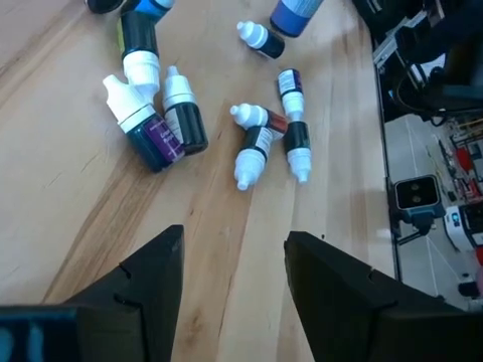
### Pulling the white cap at 141,65 toward the side edge of the photo it's closest to: right or left?
Left

### If the aim is to nudge the small dark food coloring bottle at 262,39 so it ends up further from the white cap at 141,65, should the gripper contact the small dark food coloring bottle at 262,39 on its left or right side from the camera's perspective?
Left

### At a constant speed, which of the white cap at 141,65 or the small dark food coloring bottle at 262,39 would the camera reach sooner if heading straight for it?
The white cap

### To make the white cap at 141,65 as far from the camera as the small dark food coloring bottle at 262,39, which way would the white cap at 141,65 need to move, away from the camera or toward the camera?
Away from the camera

